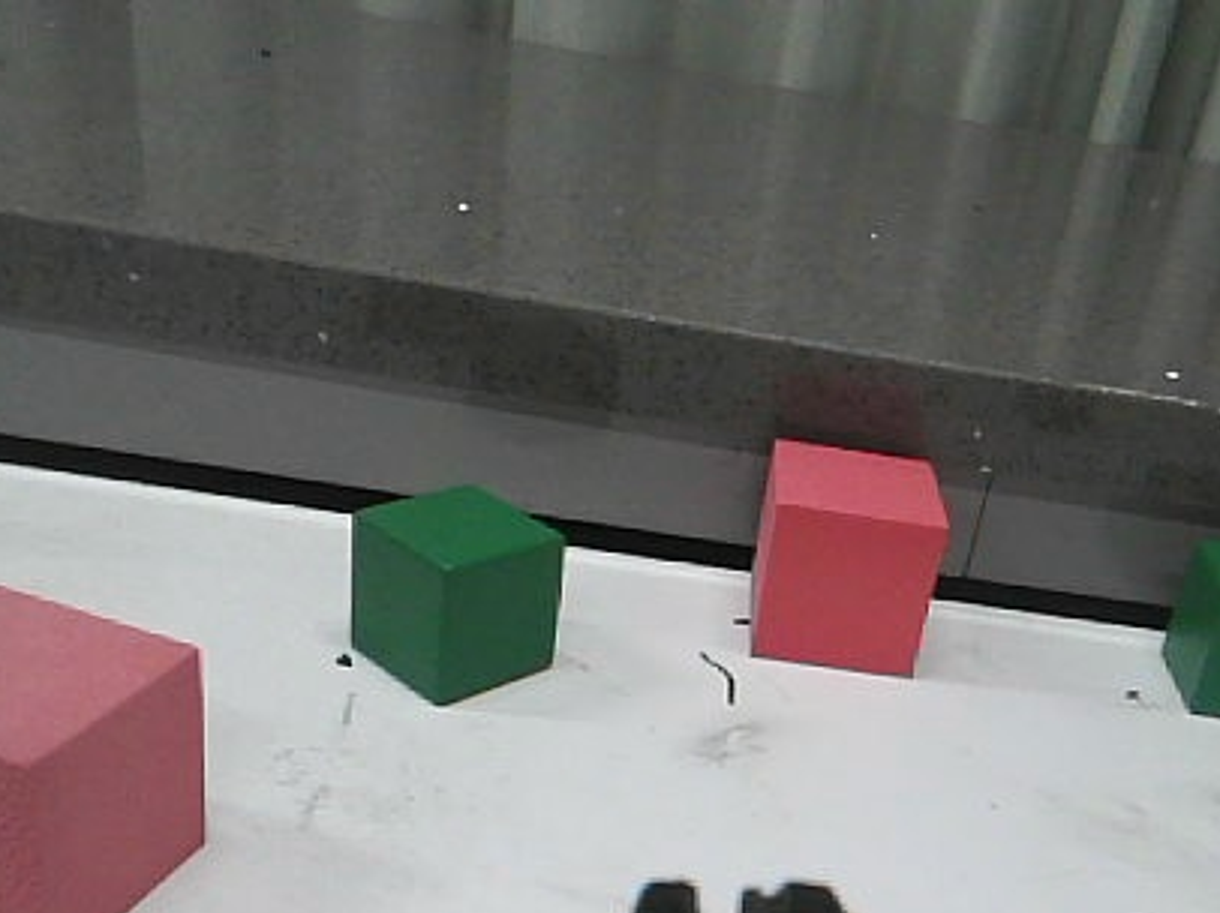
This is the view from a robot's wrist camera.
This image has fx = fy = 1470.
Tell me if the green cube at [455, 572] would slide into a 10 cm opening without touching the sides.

yes

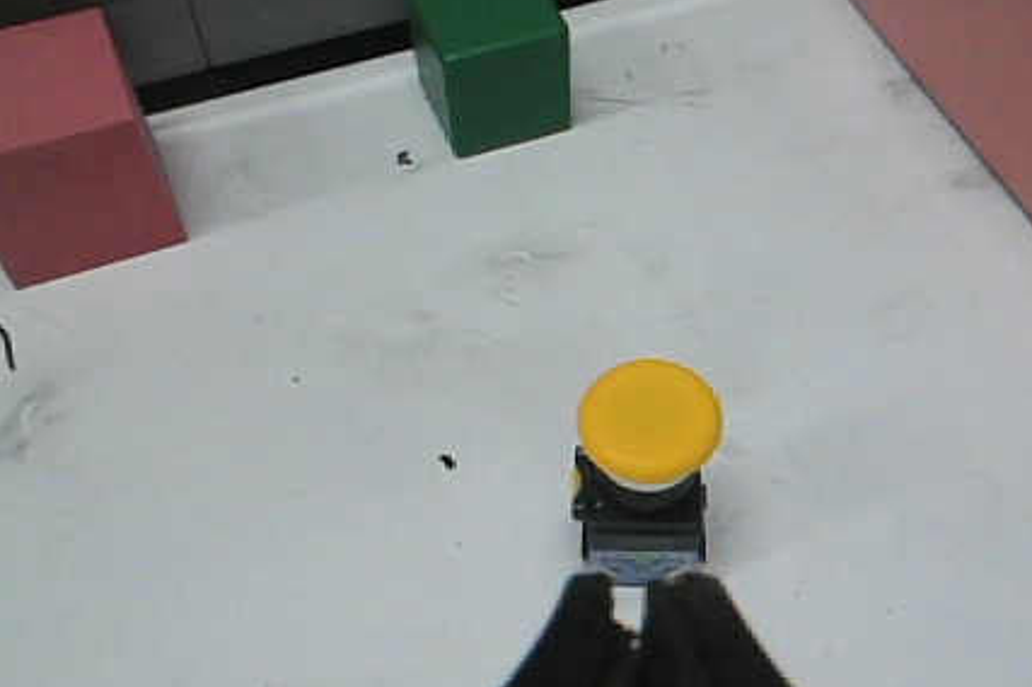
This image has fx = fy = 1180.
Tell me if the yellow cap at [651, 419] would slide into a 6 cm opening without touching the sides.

yes

